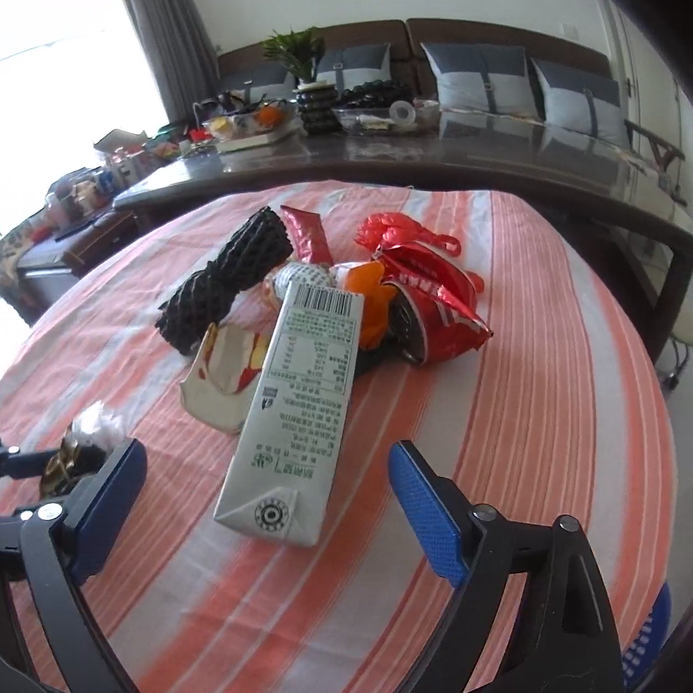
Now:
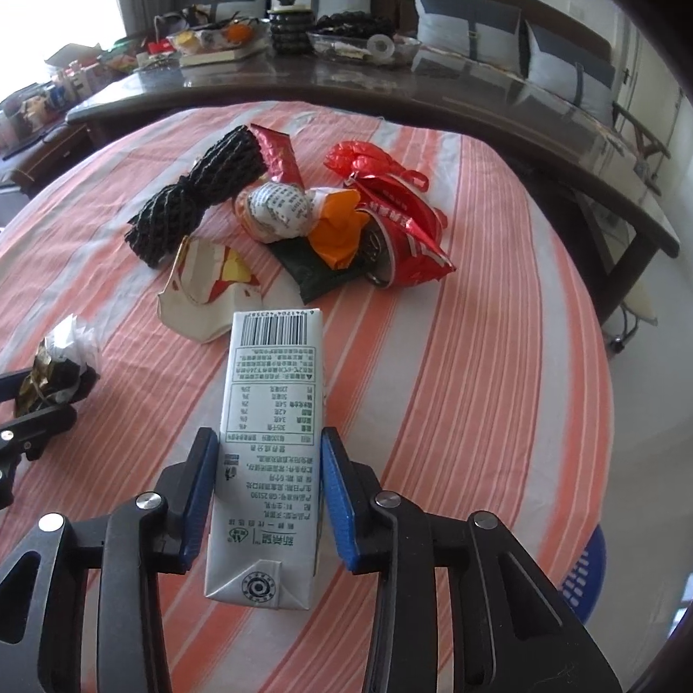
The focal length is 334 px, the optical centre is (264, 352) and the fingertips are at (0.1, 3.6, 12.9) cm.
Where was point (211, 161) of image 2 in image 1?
[235, 244]
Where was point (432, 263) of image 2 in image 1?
[467, 331]
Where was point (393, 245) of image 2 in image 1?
[422, 316]
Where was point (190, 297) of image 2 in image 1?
[218, 386]
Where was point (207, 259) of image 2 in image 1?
[236, 347]
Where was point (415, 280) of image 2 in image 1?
[451, 351]
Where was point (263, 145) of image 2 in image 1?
[292, 226]
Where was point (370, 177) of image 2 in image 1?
[396, 247]
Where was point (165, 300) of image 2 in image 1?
[189, 388]
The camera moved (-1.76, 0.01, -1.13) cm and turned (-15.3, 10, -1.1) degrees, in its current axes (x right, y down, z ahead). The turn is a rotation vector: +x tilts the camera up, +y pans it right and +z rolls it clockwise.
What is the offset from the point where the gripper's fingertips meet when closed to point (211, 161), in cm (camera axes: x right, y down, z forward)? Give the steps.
Same point in image 1: (235, 244)
Lens distortion: too large to triangulate
Depth by eye ≈ 19.8 cm
Right of the camera ≈ -3.6 cm
Down from the camera ≈ -13.0 cm
Offset = (right, down, depth) - fingertips = (-3.6, -13.0, 19.8) - (0.1, 3.6, 12.9) = (-3.7, -16.6, 6.9) cm
Between the fingers? no
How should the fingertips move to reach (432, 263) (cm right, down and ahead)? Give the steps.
Same point in image 1: (467, 331)
Lens distortion: too large to triangulate
Depth by eye ≈ 17.1 cm
Right of the camera ≈ 9.8 cm
Down from the camera ≈ -5.1 cm
Offset = (right, down, depth) - fingertips = (9.8, -5.1, 17.1) - (0.1, 3.6, 12.9) = (9.7, -8.7, 4.2) cm
Between the fingers? no
